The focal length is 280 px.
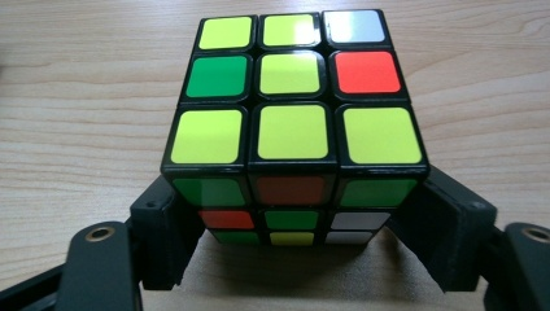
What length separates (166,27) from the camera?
0.606 feet

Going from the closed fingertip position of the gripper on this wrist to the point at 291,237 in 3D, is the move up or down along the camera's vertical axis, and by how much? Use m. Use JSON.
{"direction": "down", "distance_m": 0.020}

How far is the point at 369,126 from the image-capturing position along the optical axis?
2.35 inches

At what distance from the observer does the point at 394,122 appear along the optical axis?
6.0cm

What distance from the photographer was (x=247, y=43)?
0.076 meters

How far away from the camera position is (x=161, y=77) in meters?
0.159

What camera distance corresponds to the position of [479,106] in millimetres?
135

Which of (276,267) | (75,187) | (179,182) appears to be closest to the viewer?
(179,182)

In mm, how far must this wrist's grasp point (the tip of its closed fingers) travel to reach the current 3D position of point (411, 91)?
79

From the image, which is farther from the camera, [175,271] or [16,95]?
[16,95]

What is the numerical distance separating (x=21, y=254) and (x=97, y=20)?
161 millimetres

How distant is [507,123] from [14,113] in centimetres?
24.8

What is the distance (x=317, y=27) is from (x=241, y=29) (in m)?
0.021

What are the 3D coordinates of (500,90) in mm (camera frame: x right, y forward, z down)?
(113, 140, -33)

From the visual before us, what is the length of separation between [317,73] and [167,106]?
10.2 centimetres

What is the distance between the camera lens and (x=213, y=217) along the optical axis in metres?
0.075

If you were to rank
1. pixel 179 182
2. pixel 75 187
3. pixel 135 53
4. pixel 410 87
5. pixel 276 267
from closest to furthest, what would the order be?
pixel 179 182 < pixel 276 267 < pixel 75 187 < pixel 410 87 < pixel 135 53

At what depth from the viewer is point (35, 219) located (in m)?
0.117

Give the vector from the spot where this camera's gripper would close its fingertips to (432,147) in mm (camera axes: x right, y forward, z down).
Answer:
(61, 12, -10)

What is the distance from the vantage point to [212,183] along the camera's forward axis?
0.060 meters

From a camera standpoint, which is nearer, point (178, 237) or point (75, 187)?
point (178, 237)

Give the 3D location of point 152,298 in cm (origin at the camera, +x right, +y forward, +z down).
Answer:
(-4.3, 9.8, 5.0)

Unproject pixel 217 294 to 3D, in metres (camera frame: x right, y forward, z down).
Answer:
(-0.020, 0.098, 0.049)

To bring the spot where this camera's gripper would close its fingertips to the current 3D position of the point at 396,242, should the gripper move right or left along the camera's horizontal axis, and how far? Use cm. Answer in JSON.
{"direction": "right", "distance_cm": 3.6}

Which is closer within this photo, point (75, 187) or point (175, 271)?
point (175, 271)

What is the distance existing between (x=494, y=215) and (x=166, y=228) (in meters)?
0.073

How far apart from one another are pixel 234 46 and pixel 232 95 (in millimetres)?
18
